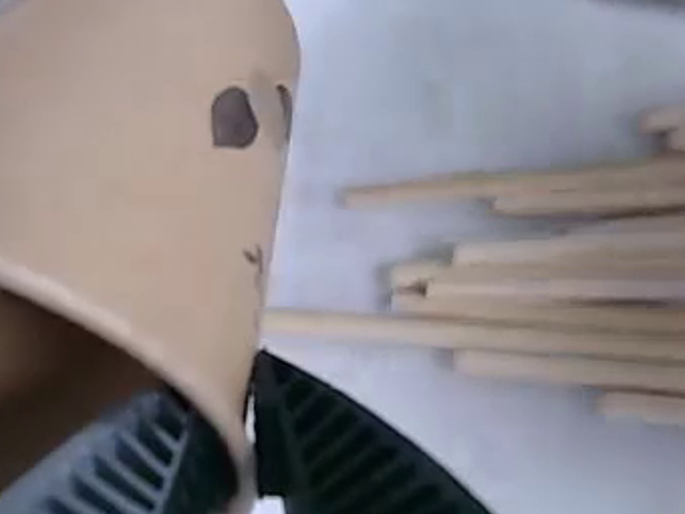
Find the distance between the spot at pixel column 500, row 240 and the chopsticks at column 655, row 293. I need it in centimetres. 2.9 centimetres.
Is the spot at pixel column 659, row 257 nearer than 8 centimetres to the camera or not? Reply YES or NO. NO.
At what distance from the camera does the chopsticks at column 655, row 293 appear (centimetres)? 17.5 centimetres.
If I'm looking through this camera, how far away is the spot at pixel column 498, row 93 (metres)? 0.186 metres.
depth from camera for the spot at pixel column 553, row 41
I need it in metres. 0.187 metres.
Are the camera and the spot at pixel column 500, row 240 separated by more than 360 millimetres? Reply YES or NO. NO.
